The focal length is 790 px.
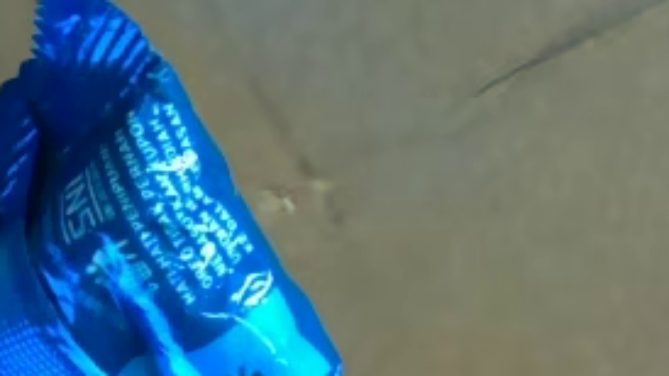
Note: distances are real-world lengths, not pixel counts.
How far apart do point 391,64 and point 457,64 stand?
0.014 m

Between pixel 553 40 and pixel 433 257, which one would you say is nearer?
pixel 553 40

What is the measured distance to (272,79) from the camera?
0.166 meters

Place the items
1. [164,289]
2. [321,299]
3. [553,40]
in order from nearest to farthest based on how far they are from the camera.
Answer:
[164,289]
[553,40]
[321,299]

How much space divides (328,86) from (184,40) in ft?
0.103

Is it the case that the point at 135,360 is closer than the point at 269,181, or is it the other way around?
the point at 135,360

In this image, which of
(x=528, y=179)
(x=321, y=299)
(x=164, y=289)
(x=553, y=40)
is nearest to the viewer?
(x=164, y=289)

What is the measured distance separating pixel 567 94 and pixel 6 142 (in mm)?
122

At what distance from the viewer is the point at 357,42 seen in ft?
0.533

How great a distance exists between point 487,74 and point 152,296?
0.350 feet

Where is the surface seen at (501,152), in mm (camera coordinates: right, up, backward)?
(37, 8, -181)

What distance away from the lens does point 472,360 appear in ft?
0.739

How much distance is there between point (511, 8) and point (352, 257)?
0.072 metres

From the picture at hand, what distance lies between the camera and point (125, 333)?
0.083 metres

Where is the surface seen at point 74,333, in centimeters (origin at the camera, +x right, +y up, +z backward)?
(-2.9, -1.6, -8.4)

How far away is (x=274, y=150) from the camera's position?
0.178 meters

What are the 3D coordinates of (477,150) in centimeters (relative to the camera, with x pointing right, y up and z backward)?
(3.1, 0.8, -18.1)

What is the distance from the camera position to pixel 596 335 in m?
0.220

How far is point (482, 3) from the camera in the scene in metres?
0.159

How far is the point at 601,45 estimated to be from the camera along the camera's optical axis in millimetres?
166

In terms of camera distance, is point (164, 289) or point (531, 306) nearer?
point (164, 289)

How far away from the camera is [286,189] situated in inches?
7.25

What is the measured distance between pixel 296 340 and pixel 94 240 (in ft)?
0.079
